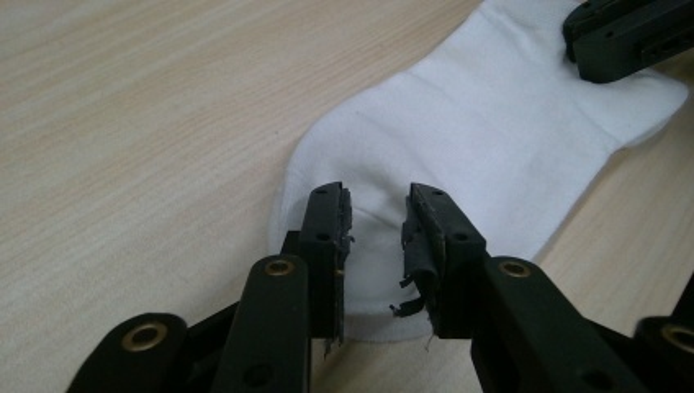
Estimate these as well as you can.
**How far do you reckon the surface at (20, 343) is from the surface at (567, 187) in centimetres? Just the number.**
18.3

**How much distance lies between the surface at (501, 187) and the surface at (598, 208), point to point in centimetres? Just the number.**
4.6

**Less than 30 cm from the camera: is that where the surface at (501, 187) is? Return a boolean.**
true

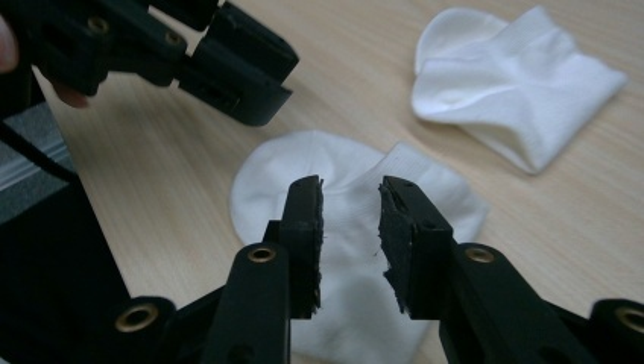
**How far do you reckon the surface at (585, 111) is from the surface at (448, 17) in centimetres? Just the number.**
8.8

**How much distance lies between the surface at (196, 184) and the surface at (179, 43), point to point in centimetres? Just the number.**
7.8

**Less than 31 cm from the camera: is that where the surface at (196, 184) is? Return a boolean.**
true

